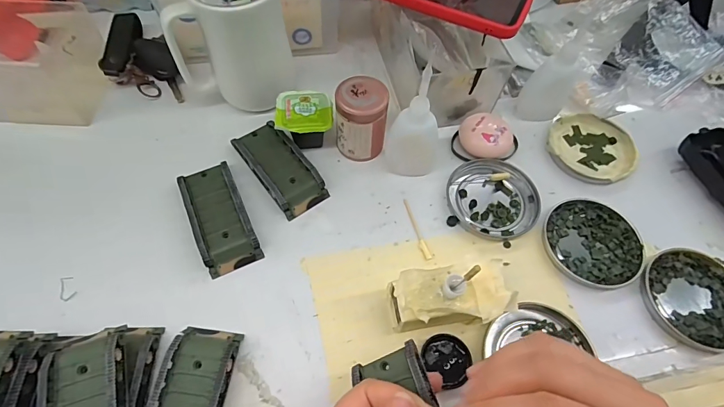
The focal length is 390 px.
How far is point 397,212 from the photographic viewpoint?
0.344 meters

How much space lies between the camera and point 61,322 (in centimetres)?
28.2

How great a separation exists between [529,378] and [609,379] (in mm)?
36

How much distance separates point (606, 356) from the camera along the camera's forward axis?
0.294m

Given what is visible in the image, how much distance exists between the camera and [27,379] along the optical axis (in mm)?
246

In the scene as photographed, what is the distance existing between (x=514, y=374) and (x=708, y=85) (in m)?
0.449

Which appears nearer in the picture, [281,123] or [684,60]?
[281,123]

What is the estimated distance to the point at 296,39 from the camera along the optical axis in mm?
423

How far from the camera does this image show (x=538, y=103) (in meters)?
0.389

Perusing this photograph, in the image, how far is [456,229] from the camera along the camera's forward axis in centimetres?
33.7

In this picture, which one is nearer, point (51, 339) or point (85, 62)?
point (51, 339)

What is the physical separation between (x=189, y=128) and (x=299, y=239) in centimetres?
16.8

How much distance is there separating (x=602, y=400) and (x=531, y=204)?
211 mm

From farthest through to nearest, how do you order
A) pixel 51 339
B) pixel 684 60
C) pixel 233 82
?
pixel 684 60 > pixel 233 82 > pixel 51 339

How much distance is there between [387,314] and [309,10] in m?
0.313

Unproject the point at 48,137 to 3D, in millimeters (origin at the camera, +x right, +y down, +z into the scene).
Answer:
(-293, -62, 369)

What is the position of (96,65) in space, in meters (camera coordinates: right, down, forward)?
(-0.260, -0.135, 0.387)

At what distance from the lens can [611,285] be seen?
1.014 feet

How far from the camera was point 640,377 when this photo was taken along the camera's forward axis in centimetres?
28.8

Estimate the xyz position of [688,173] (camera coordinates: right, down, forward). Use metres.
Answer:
(0.309, -0.028, 0.372)

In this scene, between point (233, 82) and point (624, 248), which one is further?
point (233, 82)

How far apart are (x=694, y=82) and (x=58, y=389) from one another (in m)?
0.620

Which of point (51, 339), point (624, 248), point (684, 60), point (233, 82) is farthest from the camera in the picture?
point (684, 60)
